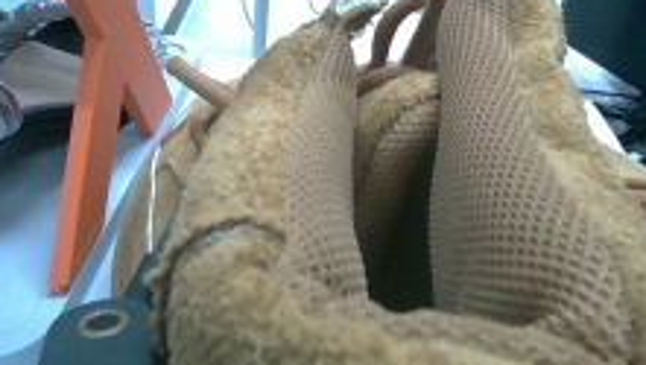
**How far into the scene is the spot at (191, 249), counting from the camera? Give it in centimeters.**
7.2

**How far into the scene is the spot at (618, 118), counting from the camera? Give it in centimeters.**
167.1

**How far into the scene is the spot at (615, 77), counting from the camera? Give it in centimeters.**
175.5

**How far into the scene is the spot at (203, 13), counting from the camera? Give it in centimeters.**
205.0

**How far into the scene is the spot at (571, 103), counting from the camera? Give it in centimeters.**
8.2

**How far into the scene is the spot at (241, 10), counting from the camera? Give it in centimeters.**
206.8

